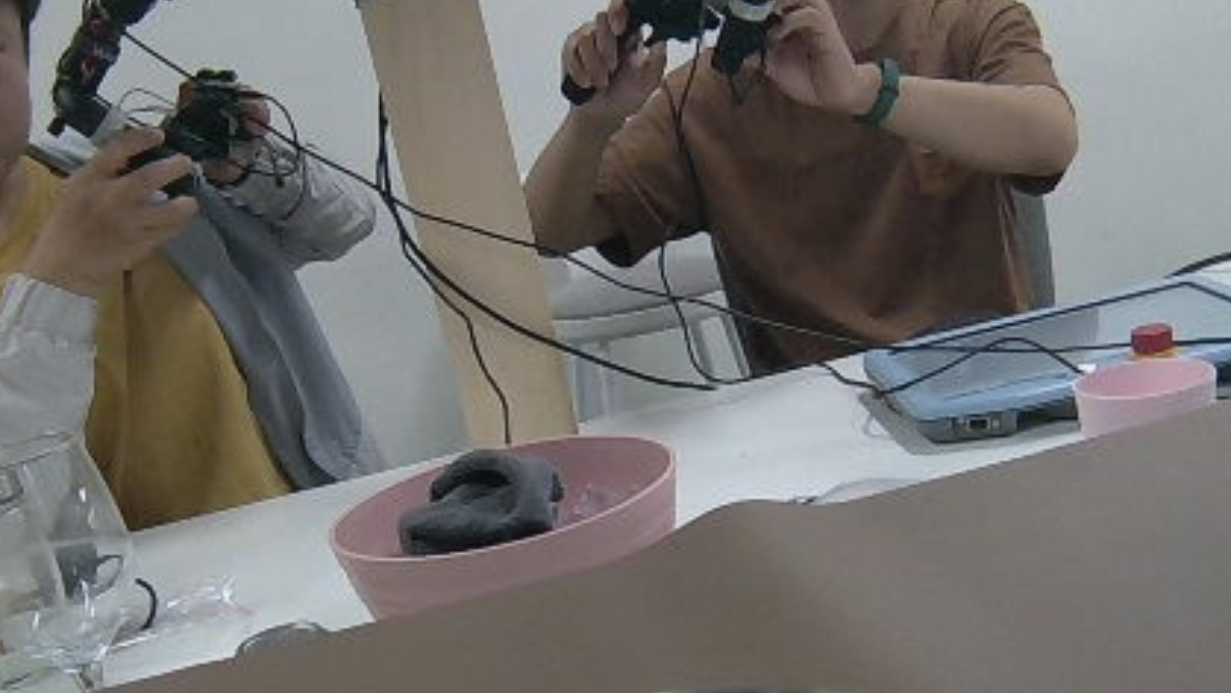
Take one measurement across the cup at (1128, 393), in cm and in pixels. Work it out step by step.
Real size ≈ 8.2 cm
Endpoints: (1076, 407), (1215, 372)
Apparent size = √((1215 - 1076)² + (407 - 372)²) = 143 px
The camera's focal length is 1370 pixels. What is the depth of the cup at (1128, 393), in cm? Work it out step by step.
Depth = focal length × real size / apparent size = 1370 × 8.2 / 143 = 78.6 cm
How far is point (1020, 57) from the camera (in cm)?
145.0
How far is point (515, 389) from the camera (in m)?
1.168
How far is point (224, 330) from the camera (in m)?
1.488
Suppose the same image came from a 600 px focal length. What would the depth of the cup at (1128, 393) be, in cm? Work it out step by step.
Depth = focal length × real size / apparent size = 600 × 8.2 / 143 = 34.4 cm
